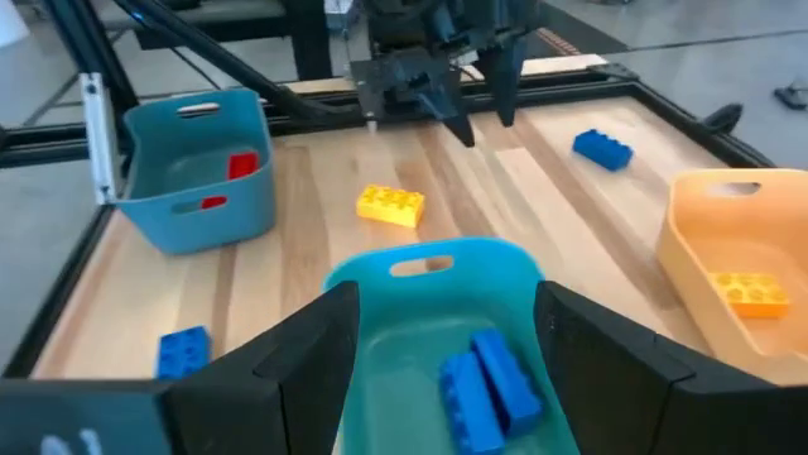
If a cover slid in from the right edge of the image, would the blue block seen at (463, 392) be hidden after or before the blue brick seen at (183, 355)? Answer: before
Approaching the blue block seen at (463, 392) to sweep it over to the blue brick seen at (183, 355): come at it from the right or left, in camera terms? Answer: right
